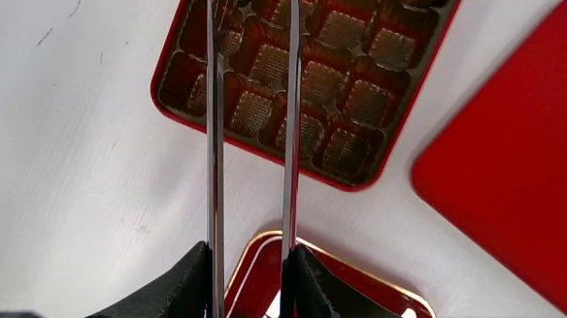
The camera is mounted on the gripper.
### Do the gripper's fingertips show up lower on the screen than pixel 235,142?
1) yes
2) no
1

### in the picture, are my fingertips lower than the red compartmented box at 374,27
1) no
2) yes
2

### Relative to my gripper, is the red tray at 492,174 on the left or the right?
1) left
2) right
2

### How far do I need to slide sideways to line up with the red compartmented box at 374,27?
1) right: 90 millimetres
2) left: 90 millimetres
1

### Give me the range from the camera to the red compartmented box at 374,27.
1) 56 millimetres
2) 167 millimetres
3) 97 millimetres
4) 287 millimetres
4

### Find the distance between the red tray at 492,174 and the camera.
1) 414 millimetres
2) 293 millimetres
2

